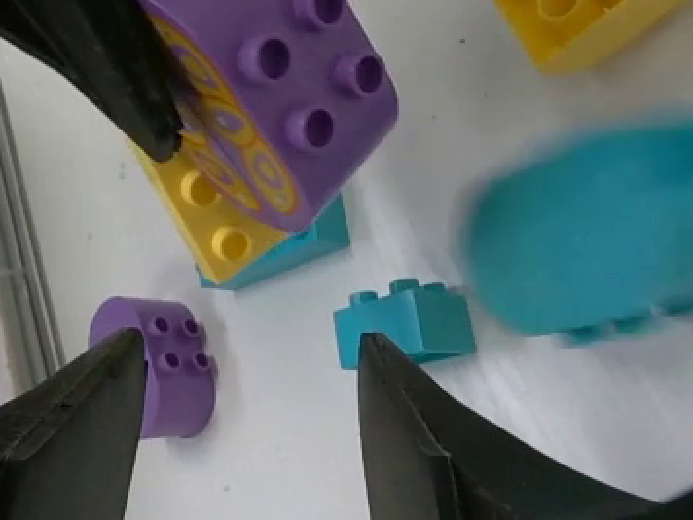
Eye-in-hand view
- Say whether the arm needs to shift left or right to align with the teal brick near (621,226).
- right
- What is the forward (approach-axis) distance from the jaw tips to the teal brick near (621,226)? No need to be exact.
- 3cm
